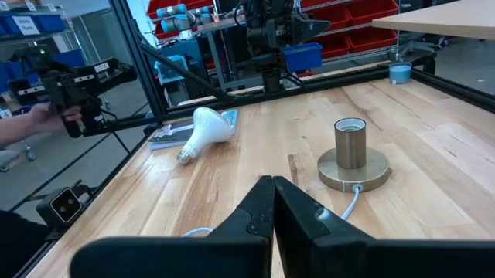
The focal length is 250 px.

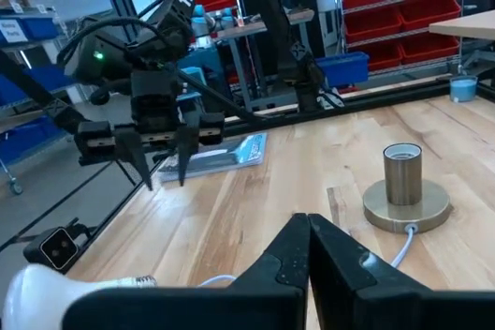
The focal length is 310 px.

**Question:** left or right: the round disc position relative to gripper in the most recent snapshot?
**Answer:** Right.

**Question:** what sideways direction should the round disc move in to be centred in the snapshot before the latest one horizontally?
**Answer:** Left.

